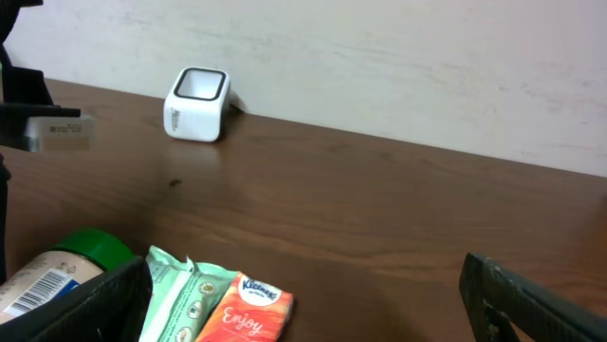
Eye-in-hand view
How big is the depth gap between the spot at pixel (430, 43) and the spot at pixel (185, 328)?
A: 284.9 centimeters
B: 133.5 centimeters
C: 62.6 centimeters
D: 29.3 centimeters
D: 29.3 centimeters
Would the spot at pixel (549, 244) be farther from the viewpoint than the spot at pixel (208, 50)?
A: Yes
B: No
B: No
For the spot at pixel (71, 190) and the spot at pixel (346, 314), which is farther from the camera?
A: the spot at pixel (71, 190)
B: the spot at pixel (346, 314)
A: the spot at pixel (71, 190)
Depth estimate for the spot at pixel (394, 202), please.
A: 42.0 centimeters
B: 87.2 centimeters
A: 42.0 centimeters
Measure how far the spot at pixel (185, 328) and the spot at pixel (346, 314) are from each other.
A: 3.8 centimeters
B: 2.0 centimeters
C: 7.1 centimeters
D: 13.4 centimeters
D: 13.4 centimeters
